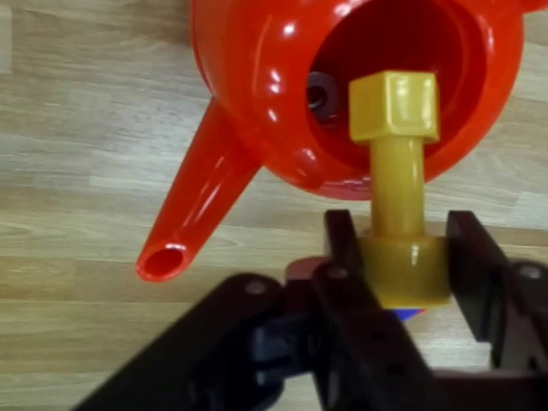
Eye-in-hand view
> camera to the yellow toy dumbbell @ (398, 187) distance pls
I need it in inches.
6.2 in
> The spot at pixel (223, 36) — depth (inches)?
6.5 in
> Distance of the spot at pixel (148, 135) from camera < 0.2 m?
Nope
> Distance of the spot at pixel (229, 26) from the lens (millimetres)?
160 mm
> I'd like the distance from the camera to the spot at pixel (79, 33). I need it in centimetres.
21.5 cm
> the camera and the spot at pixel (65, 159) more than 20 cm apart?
Yep
